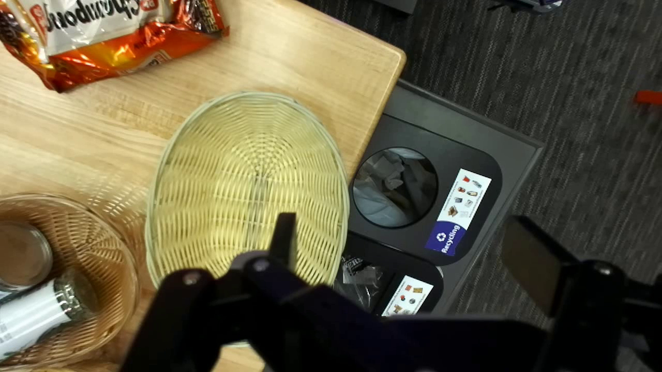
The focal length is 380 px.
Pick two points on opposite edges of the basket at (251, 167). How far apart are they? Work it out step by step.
Physical size ≈ 16.0 cm
Opposite edges: (150, 190), (347, 187)
Size in the image = √((347 - 150)² + (190 - 187)²) = 197 px
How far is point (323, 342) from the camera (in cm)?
8.2
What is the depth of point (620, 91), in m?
1.31
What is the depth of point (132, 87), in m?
0.34
